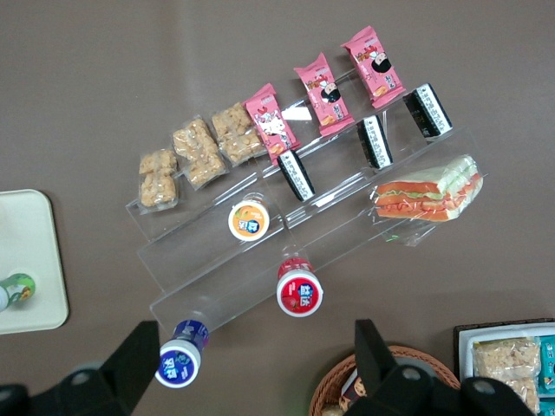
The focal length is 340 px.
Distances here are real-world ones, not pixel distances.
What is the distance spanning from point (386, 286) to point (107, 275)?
532 mm

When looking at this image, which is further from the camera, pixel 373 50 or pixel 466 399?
pixel 373 50

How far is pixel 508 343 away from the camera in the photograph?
1.963ft

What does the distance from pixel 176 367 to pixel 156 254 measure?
27.0 centimetres

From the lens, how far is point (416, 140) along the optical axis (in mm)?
605

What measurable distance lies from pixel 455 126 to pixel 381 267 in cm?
29.4

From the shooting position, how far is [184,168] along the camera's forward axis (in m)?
0.589

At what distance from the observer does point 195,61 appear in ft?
1.958

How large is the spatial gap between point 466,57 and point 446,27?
6.6 centimetres

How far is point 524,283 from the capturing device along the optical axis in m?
0.636

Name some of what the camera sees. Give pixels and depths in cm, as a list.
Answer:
- tray (30,251): 62.5 cm

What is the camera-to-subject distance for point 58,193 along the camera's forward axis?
24.31 inches

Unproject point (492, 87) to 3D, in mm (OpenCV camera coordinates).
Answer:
(383, -221, 602)

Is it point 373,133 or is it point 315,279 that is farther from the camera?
point 373,133

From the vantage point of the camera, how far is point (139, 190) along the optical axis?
2.026 feet

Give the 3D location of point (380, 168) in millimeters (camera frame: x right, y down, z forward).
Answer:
(141, -57, 478)

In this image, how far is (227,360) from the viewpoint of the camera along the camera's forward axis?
0.647 m

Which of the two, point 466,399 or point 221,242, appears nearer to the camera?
point 466,399
